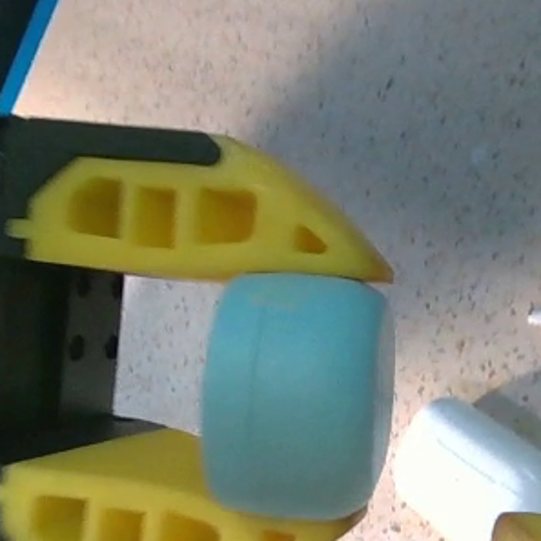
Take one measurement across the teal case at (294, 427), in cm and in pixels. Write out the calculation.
Physical size ≈ 3.8 cm
Endpoints: (289, 519), (304, 275)
Size in pixels = √((304 − 289)² + (519 − 275)²) = 244 px
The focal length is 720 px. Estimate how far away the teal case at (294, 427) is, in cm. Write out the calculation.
Distance = focal length × physical size ÷ size in pixels = 720 × 3.8 ÷ 244 = 11.2 cm
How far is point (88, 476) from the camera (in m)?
0.124
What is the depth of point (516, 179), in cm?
28.0
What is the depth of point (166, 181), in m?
0.124
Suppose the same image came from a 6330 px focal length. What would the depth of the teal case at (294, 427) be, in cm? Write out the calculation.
Distance = focal length × physical size ÷ size in pixels = 6330 × 3.8 ÷ 244 = 98.6 cm
